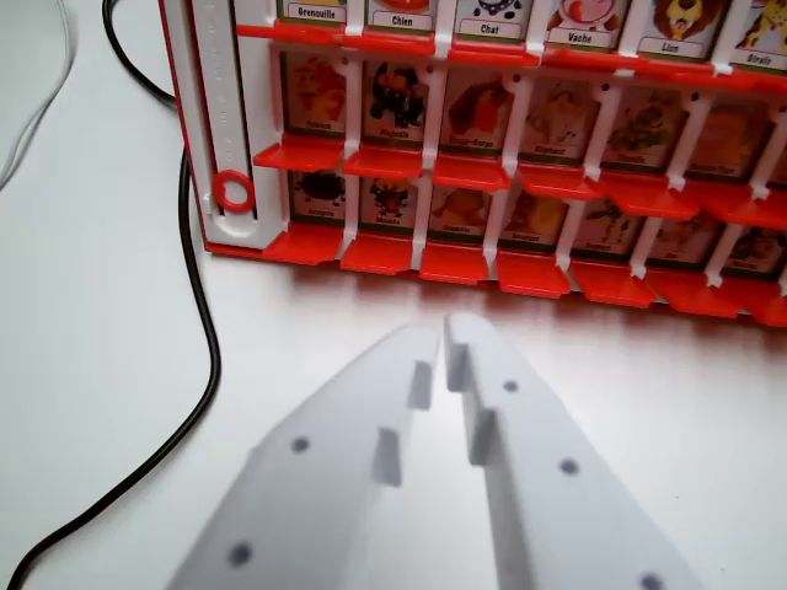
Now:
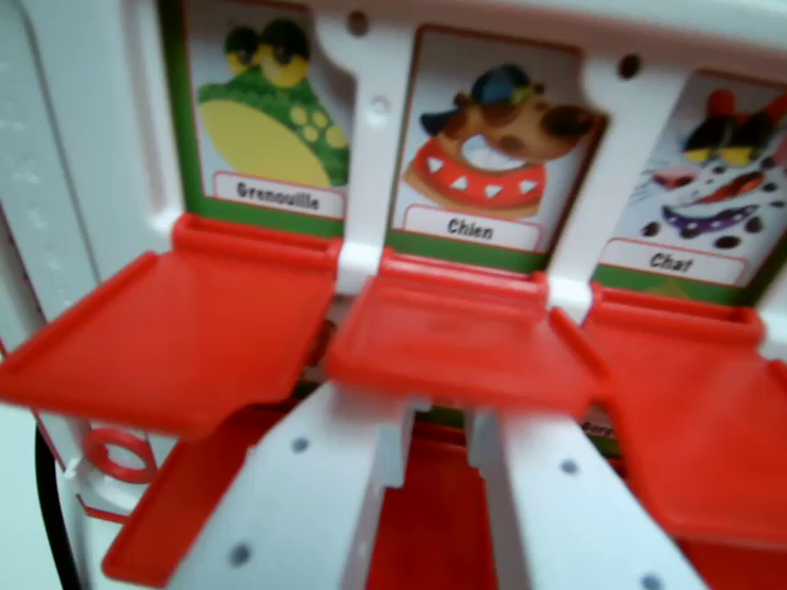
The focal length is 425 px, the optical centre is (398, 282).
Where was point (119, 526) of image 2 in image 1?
[223, 260]
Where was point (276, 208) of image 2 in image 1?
[316, 19]
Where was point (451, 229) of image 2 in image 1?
[393, 21]
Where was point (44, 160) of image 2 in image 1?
out of view
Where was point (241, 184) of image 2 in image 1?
[300, 8]
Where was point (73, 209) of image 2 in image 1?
[229, 21]
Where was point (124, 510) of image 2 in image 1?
[230, 237]
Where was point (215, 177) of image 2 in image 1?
[289, 5]
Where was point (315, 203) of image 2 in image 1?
[333, 14]
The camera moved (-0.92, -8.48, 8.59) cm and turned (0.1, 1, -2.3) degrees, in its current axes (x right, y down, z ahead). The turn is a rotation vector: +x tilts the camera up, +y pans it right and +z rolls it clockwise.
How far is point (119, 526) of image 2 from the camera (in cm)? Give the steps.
In image 1: (223, 260)
Lens distortion: small
With the camera's turn undone = (223, 260) rotated by (-0.1, -1, 2.3) degrees = (215, 253)
Shift in y = 253 − 526 = -273 px
Pixels from centre = 253 − 282 = -29 px
Depth = (focal length × move down − pixels from centre × move ahead) / shift = (425 × (-8.48) − (-29) × 8.59) / (-273) = (-3604 − (-249.11)) / (-273) = -3354.89 / (-273) = 12.3 cm
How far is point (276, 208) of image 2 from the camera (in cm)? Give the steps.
In image 1: (316, 19)
Lens distortion: small
With the camera's turn undone = (316, 19) rotated by (-0.1, -1, 2.3) degrees = (319, 16)
Shift in y = 16 − 208 = -192 px
Pixels from centre = 16 − 282 = -266 px
Depth = (focal length × move down − pixels from centre × move ahead) / shift = (425 × (-8.48) − (-266) × 8.59) / (-192) = (-3604 − (-2284.94)) / (-192) = -1319.06 / (-192) = 6.9 cm
